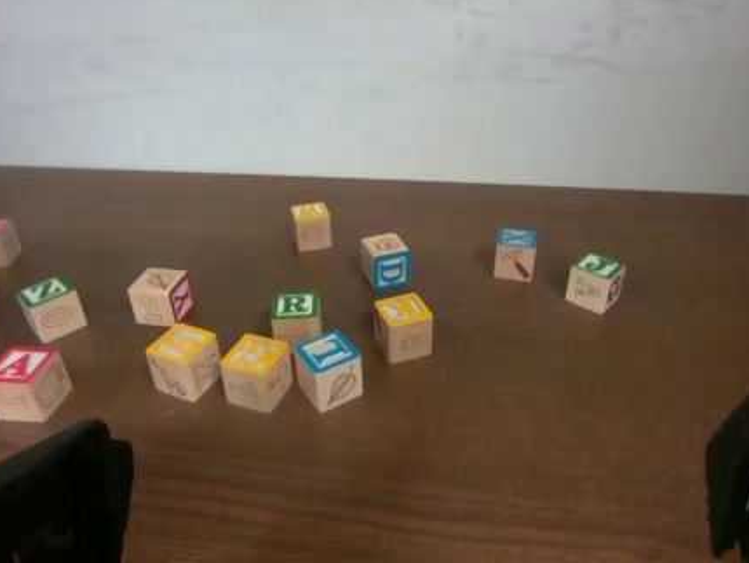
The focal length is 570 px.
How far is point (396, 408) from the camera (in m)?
0.34
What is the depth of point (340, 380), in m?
0.33
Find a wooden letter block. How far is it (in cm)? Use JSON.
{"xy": [255, 361], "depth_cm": 32.8}
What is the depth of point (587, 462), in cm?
30.4
